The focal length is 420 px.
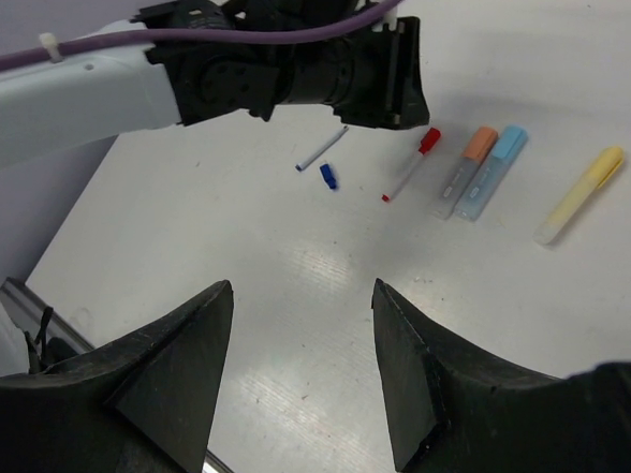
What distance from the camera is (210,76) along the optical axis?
0.922ft

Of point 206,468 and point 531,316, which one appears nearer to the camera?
point 531,316

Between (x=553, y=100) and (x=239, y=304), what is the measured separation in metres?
0.44

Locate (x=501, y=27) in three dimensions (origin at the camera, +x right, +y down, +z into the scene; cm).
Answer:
(23.6, -26.5, 53.1)

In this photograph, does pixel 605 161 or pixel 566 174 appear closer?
pixel 605 161

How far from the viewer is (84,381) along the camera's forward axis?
6.2 centimetres

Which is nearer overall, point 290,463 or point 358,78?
point 358,78

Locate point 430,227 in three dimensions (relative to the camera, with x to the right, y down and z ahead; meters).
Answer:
(0.129, -0.010, 0.473)

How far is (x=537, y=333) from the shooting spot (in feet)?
1.29

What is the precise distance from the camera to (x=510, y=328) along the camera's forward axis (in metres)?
0.40

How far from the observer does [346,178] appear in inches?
21.29

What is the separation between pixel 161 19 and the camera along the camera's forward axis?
0.29m

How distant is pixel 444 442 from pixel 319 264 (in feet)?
1.47

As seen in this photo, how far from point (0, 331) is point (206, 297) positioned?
37.9 cm

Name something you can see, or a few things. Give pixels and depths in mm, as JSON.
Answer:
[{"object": "bare white pen", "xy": [321, 149], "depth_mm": 571}]

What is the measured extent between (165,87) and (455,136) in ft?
1.14

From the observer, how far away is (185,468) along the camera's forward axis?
0.10 meters

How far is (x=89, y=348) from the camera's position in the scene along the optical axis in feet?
2.00
